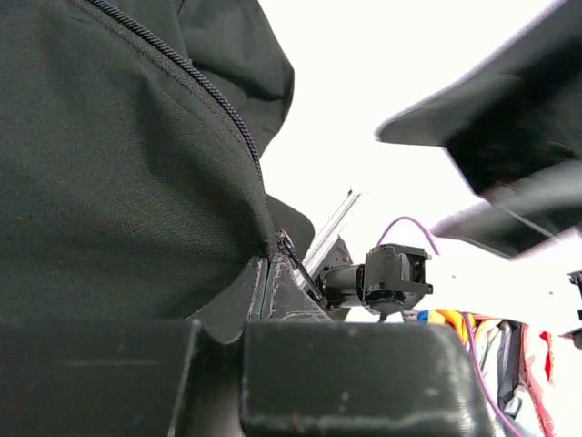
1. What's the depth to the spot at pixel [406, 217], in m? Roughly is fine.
about 0.74 meters
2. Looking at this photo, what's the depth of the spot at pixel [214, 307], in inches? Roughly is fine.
about 4 inches
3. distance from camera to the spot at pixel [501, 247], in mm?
about 183 millimeters
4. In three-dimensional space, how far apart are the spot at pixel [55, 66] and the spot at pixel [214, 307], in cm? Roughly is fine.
about 14 centimeters
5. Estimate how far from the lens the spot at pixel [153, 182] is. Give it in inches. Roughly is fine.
about 7 inches
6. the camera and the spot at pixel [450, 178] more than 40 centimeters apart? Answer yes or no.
yes
